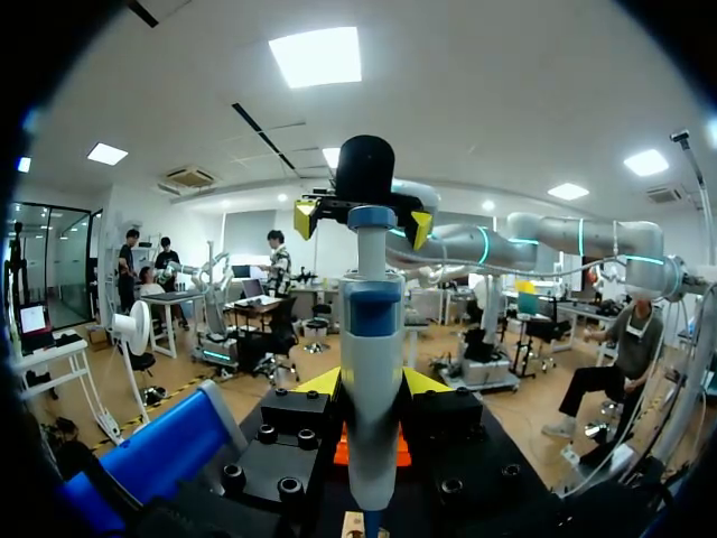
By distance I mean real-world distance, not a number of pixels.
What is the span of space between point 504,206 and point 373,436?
5205 mm

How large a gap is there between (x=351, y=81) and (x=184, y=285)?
323.8 cm

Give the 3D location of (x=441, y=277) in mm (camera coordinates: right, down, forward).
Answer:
(547, -23, 1743)

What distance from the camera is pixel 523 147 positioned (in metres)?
2.02

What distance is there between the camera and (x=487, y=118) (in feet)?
5.50

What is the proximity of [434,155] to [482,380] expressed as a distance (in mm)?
2692

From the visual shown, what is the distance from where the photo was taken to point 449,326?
14.984 ft

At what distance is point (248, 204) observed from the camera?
15.368ft

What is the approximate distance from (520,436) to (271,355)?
265.7cm

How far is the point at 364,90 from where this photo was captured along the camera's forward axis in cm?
150.8

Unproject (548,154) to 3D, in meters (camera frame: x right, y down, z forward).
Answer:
(2.160, -1.528, 1.959)

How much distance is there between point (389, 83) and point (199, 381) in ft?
10.53

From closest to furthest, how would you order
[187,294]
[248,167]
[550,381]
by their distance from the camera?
1. [550,381]
2. [187,294]
3. [248,167]

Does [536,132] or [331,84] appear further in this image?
[536,132]

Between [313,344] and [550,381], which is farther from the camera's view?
[313,344]

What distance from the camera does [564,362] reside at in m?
2.33

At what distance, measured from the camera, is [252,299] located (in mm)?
2384

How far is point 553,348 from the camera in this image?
9.276ft

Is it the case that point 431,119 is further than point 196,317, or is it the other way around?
point 196,317

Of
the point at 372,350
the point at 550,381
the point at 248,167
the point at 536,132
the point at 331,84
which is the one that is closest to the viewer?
the point at 372,350

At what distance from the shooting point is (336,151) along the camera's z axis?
8.830ft

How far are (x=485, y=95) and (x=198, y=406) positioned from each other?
2.34 m

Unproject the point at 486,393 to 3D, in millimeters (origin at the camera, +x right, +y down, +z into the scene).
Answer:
(1132, 1097, 1913)
